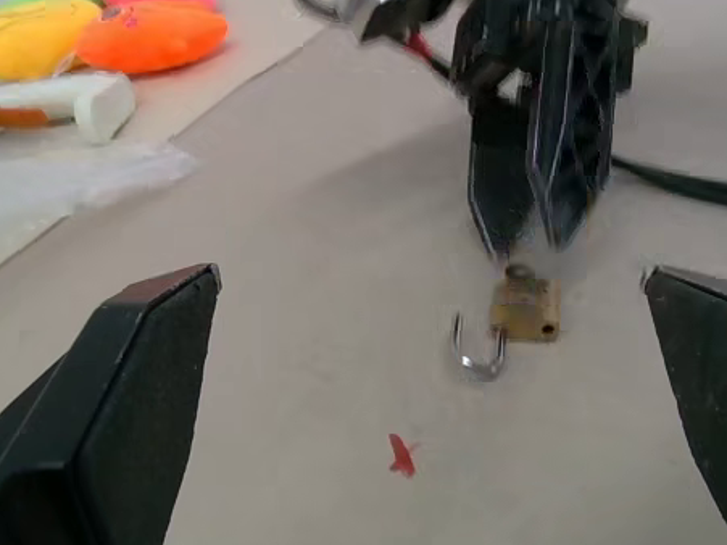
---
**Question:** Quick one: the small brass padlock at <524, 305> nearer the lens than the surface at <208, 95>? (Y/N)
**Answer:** Y

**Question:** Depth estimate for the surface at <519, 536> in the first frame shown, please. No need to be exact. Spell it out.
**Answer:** Seventeen centimetres

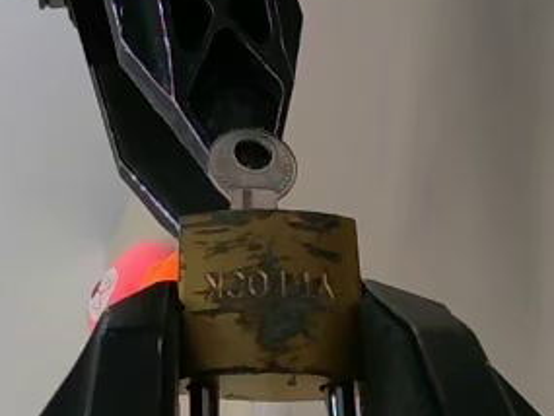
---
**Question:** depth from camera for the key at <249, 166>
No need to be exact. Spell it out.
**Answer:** Eleven centimetres

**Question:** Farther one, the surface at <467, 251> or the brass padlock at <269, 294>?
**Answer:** The surface at <467, 251>

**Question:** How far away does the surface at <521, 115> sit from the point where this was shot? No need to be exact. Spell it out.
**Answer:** Twenty-two centimetres

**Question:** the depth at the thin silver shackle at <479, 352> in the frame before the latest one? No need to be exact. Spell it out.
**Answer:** Twenty-two centimetres

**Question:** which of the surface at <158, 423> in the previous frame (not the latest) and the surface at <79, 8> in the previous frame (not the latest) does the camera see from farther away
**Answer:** The surface at <79, 8> in the previous frame (not the latest)

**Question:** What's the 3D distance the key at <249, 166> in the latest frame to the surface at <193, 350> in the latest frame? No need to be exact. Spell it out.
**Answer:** Three centimetres

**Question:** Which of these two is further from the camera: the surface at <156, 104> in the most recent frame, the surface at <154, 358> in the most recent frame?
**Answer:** The surface at <156, 104> in the most recent frame

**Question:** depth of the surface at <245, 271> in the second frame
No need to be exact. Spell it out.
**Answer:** Ten centimetres

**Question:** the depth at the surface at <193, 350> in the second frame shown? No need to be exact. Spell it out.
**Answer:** Nine centimetres

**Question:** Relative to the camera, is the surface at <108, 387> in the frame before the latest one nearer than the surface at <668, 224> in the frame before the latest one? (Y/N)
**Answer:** Y

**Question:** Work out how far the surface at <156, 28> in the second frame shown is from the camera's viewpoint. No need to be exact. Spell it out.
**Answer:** Eleven centimetres

